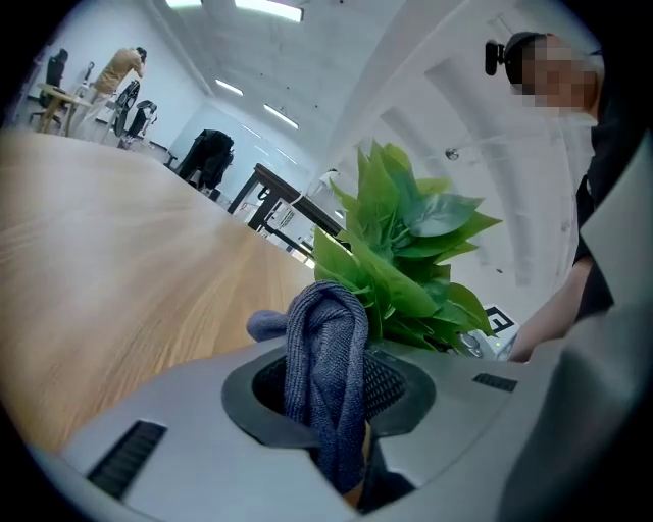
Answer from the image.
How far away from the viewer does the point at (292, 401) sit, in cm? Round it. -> approximately 6 cm
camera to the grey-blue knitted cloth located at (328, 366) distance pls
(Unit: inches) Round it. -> approximately 3 in
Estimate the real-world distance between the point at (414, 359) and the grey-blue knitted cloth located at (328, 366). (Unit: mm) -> approximately 46 mm
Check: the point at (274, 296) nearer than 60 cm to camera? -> yes
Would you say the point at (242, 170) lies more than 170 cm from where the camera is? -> yes
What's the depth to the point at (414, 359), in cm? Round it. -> approximately 7 cm
